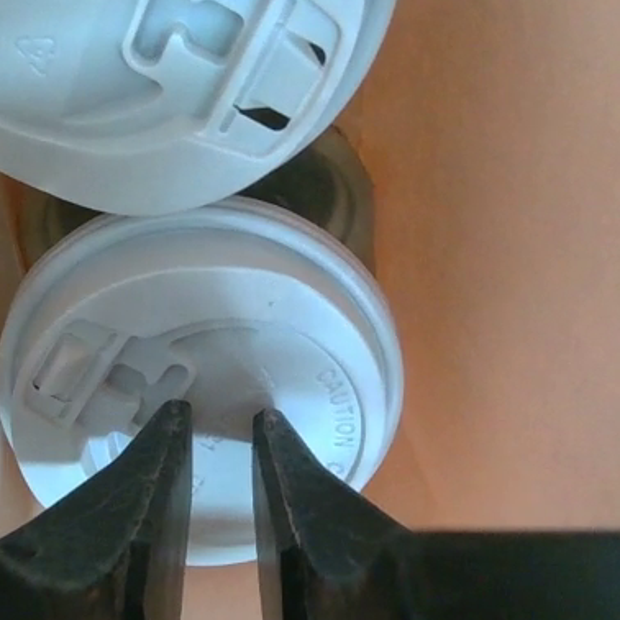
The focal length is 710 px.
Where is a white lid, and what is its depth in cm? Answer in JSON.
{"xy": [205, 305], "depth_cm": 15.6}
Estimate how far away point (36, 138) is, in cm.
13.6
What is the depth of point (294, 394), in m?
0.166
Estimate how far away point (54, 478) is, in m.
0.176
